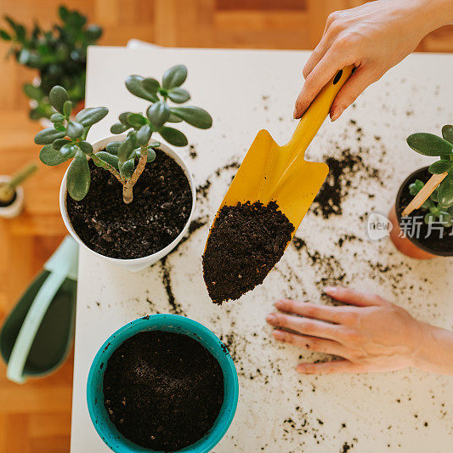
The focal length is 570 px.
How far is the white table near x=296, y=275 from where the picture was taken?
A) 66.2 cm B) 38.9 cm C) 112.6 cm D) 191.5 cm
A

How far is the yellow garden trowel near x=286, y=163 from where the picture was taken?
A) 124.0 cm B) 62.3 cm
B

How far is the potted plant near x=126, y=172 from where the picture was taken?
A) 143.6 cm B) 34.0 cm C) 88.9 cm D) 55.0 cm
D

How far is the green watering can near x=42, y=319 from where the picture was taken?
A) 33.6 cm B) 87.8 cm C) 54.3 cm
B

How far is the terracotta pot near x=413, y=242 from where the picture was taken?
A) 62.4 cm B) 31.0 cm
A

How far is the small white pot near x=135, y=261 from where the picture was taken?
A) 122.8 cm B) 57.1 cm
B

